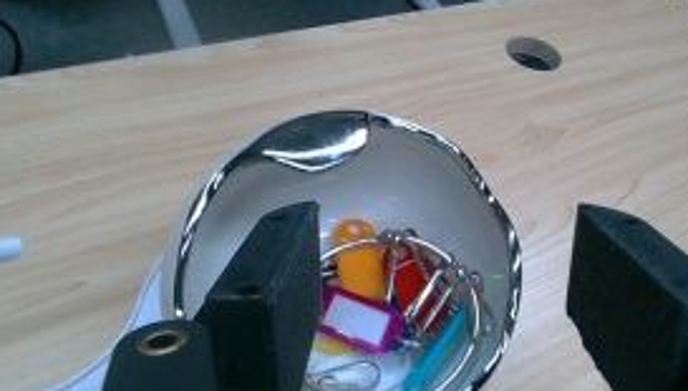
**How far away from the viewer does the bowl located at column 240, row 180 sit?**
about 202 mm

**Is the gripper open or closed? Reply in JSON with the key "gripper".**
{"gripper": "open"}

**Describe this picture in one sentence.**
A robot gripper is positioned over a pale bowl with a shiny silver rim, which holds colourful key tags on a metal ring and sits on a light wooden table.

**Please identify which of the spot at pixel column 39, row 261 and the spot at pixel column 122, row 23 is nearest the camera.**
the spot at pixel column 39, row 261

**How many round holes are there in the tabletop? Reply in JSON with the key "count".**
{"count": 1}

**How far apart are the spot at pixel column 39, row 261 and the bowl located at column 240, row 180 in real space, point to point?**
about 151 mm

